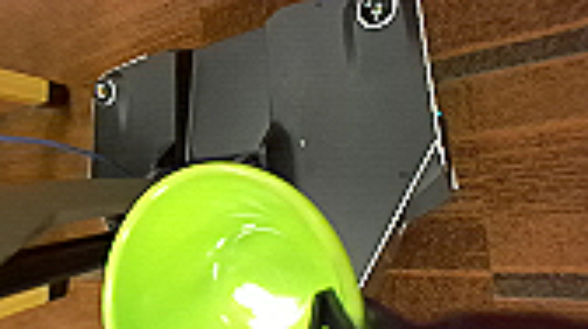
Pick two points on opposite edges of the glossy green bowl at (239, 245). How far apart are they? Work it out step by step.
Physical size: about 10.0 cm
Edge pixels: (113, 245), (341, 245)
Apparent size = 341 - 113 = 228 px
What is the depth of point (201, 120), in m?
0.59
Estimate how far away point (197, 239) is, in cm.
16.1
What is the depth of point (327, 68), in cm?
45.7
